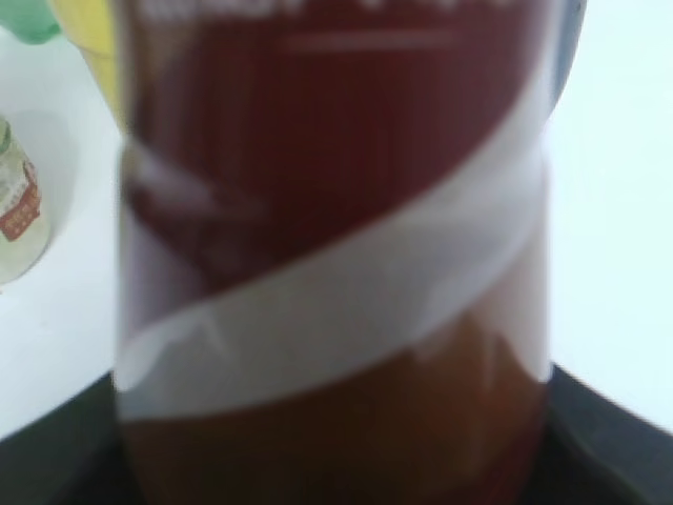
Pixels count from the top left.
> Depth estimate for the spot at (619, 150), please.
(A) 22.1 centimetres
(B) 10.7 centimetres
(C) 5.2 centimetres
A
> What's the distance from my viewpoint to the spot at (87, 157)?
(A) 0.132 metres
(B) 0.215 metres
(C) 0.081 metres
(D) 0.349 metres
B
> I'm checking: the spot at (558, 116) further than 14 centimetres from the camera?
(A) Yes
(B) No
A
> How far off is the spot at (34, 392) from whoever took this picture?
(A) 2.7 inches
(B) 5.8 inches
B
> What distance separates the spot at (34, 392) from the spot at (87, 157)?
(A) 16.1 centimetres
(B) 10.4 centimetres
B
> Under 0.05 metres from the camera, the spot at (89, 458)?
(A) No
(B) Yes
A
